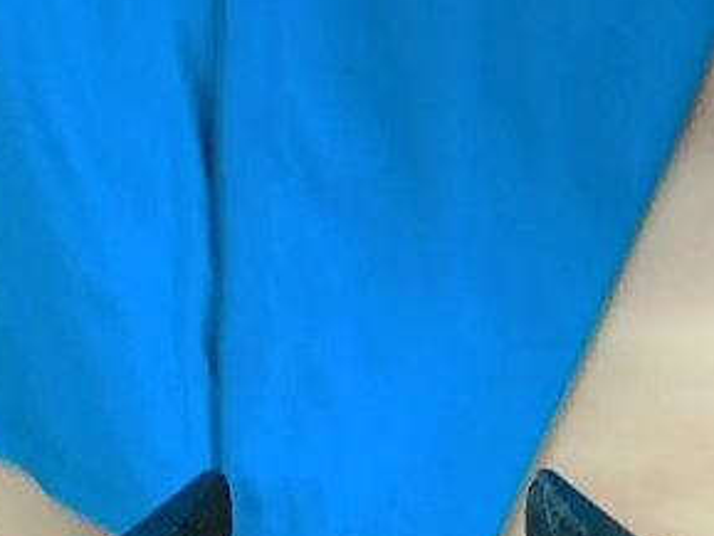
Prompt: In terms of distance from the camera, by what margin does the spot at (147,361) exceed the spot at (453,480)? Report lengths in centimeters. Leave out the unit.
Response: 6

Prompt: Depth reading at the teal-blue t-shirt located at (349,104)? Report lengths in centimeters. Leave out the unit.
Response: 22

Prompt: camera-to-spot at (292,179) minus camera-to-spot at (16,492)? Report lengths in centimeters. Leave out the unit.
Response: -18

